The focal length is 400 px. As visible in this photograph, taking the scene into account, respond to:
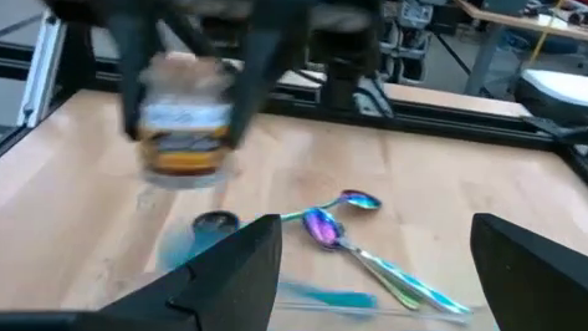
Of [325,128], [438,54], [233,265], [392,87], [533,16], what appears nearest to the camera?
[233,265]

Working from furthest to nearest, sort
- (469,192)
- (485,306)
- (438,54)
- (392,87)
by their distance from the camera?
(438,54) > (392,87) > (469,192) > (485,306)

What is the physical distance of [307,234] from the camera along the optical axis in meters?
0.397

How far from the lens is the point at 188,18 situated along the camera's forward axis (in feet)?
0.800

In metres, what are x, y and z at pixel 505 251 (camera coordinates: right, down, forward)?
(0.046, 0.019, 0.083)

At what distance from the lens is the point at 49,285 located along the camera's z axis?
1.067 ft

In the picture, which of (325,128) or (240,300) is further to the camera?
(325,128)

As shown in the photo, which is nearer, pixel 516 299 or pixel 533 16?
pixel 516 299

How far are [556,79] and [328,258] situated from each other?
5.963ft

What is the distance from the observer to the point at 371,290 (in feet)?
1.145

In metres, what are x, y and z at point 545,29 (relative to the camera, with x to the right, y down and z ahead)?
(1.260, -0.684, 1.874)

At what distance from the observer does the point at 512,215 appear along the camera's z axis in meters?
0.457

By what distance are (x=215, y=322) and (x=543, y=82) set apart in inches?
77.13

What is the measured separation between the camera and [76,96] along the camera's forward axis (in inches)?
22.27

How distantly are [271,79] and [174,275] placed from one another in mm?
146

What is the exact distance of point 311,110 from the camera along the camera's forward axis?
0.587 meters

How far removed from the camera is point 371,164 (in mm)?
513

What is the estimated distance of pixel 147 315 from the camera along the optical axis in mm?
60

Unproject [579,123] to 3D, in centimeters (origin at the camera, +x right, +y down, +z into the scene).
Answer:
(122.4, -17.8, 159.0)

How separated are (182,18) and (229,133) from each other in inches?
3.89

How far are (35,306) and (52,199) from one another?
0.121 m

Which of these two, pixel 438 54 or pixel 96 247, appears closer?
pixel 96 247

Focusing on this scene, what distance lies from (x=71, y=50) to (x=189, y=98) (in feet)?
1.493
